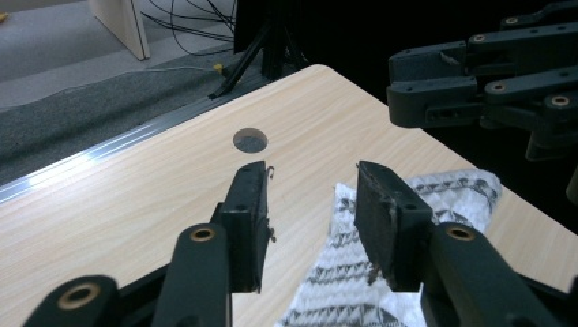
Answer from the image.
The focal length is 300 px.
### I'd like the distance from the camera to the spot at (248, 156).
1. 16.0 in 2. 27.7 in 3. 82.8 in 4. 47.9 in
1

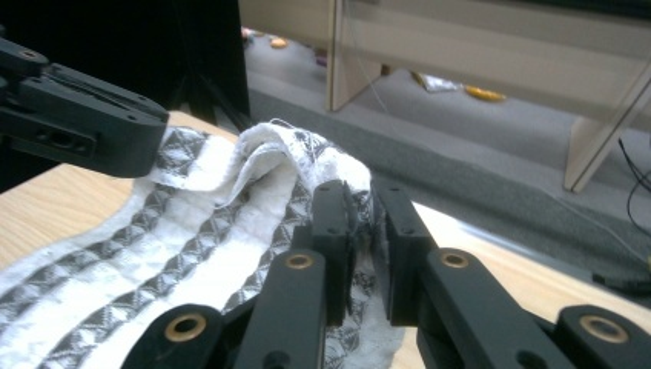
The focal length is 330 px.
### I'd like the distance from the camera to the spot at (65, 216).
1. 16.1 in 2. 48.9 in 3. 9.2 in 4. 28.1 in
1

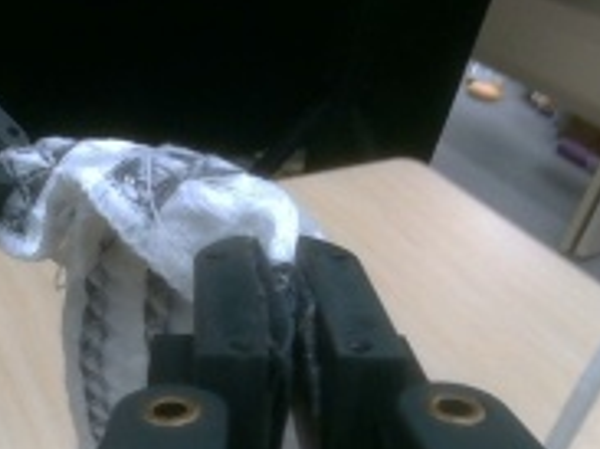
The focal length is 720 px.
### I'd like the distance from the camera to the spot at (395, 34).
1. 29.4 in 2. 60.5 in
2

